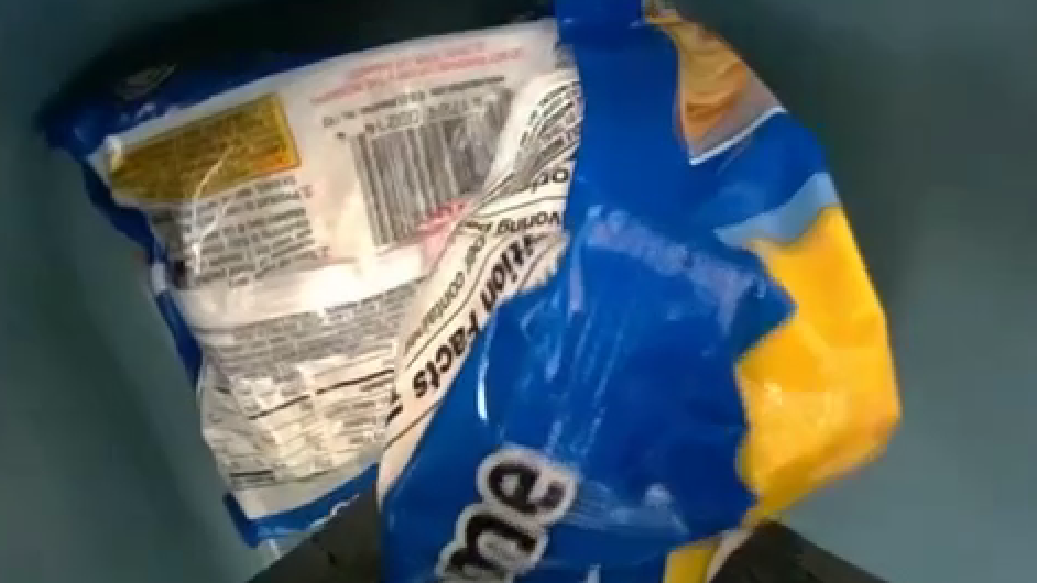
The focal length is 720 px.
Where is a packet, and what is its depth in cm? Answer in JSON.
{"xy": [648, 372], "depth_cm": 5.5}
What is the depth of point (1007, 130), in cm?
20.9
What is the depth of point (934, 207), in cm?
21.5
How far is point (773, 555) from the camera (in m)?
0.07
